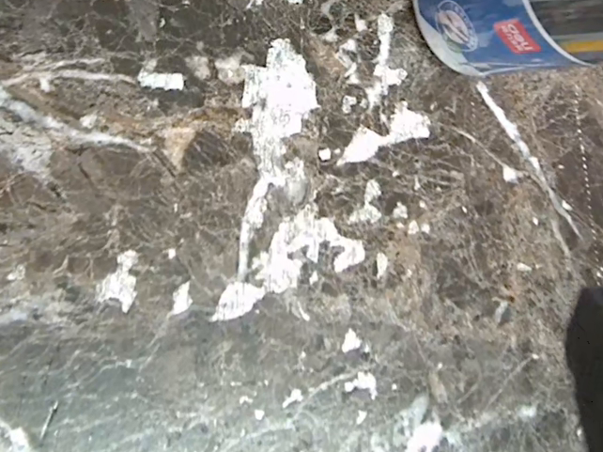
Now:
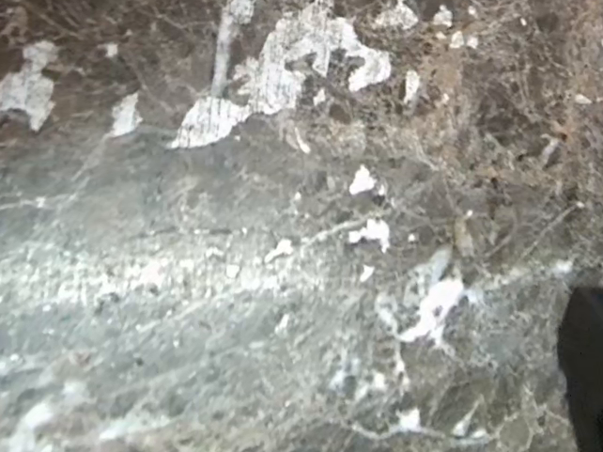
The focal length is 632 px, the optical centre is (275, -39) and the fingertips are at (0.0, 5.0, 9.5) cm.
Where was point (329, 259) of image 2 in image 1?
[330, 405]
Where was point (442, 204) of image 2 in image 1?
[416, 359]
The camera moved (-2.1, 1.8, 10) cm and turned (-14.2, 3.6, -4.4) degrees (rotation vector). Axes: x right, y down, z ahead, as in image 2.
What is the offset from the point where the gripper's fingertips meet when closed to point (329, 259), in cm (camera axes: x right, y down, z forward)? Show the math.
Same point in image 1: (330, 405)
Lens distortion: small
Corrected for the turn = (330, 405) rotated by (14.2, -3.6, 4.4) degrees = (261, 203)
Disparity in x = 261 - 329 = -68 px
Pixels from centre = 261 - 275 = -14 px
Depth = (focal length · move right - pixels from centre · move ahead) / disparity = (632 · (-2.1) - (-14) · 10) / (-68) = (-1327.2 - (-140)) / (-68) = -1187.2 / (-68) = 17.5 cm
Right of the camera ≈ 1.5 cm
Down from the camera ≈ 7.7 cm
Offset = (right, down, depth) - fingertips = (1.5, 7.7, 17.5) - (0.0, 5.0, 9.5) = (1.5, 2.7, 8.0) cm
Between the fingers? no
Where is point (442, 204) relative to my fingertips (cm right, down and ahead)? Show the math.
Same point in image 1: (416, 359)
Lens distortion: small
Corrected for the turn = (416, 359) rotated by (14.2, -3.6, 4.4) degrees = (340, 170)
Disparity in x = 340 - 442 = -102 px
Pixels from centre = 340 - 275 = 65 px
Depth = (focal length · move right - pixels from centre · move ahead) / disparity = (632 · (-2.1) - 65 · 10) / (-102) = (-1327.2 - 650) / (-102) = -1977.2 / (-102) = 19.4 cm
Right of the camera ≈ 5.2 cm
Down from the camera ≈ 7.0 cm
Offset = (right, down, depth) - fingertips = (5.2, 7.0, 19.4) - (0.0, 5.0, 9.5) = (5.2, 2.0, 9.9) cm
Between the fingers? no
